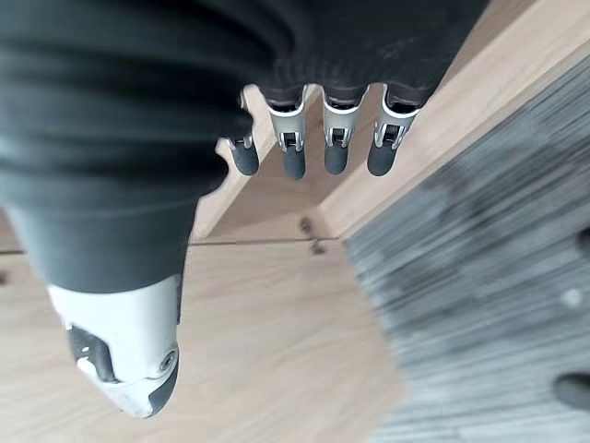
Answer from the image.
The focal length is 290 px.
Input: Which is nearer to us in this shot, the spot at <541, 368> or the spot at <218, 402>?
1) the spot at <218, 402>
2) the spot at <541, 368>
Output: 1
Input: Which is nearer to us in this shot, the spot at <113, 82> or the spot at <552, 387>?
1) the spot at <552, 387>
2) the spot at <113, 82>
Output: 2
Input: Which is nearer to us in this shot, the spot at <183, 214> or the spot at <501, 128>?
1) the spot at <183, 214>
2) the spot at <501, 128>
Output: 1
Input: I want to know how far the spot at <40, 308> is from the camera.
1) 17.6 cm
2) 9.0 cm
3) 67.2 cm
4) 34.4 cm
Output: 4
